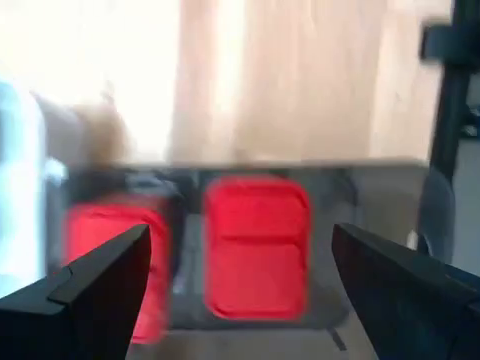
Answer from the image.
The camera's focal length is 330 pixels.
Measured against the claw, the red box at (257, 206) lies right.
